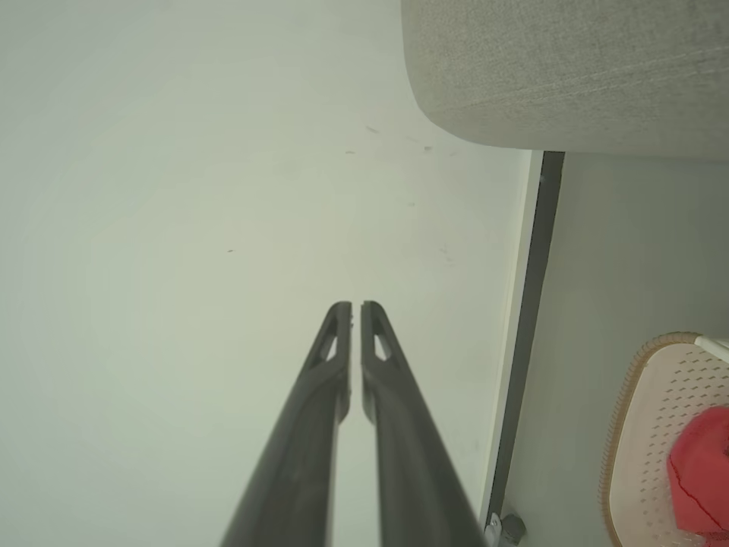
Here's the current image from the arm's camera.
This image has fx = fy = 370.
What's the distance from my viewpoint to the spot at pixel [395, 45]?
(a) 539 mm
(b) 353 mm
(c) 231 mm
a
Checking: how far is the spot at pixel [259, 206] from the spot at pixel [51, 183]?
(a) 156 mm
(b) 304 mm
b
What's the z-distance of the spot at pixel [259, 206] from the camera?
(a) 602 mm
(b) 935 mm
a
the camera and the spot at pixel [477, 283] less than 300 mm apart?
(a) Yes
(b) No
b
